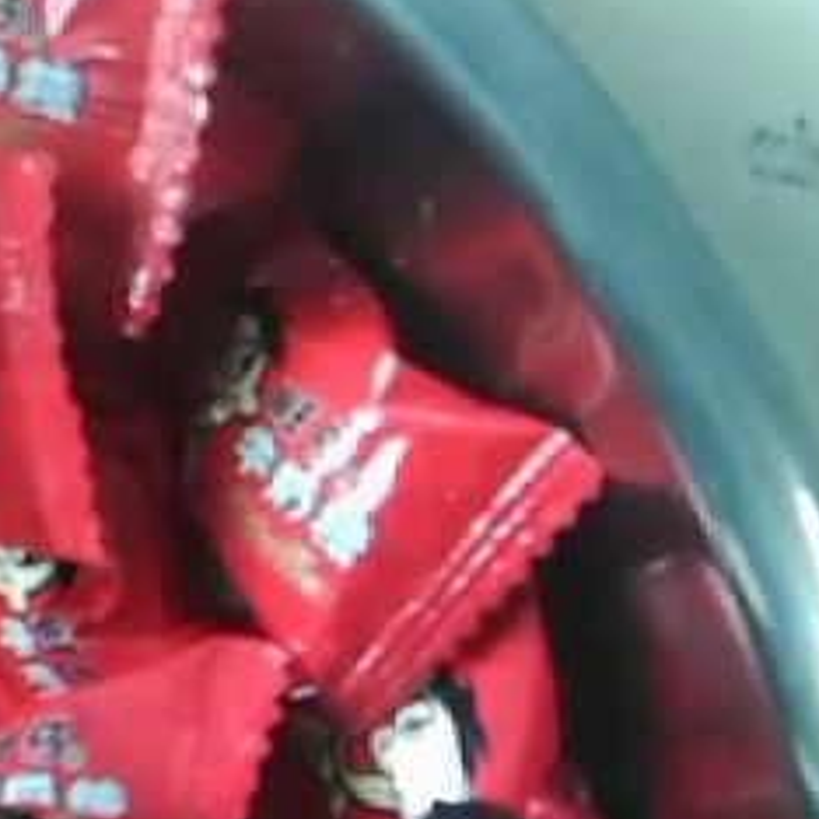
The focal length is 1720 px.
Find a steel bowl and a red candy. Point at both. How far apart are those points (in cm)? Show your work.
Steel bowl: pixel (491, 187), depth ~ 11.8 cm
Red candy: pixel (372, 505), depth ~ 13.2 cm
Offset in the image plane ~ 2.3 cm
Depth offset = 13.2 - 11.8 = 1.4 cm
Straight-line distance = sqrt(offset in the image plane**2 + depth offset**2) = sqrt(2.3**2 + 1.4**2) = 2.7 cm
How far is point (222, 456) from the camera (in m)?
0.139
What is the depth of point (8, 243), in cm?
12.6
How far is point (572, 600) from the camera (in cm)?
13.8
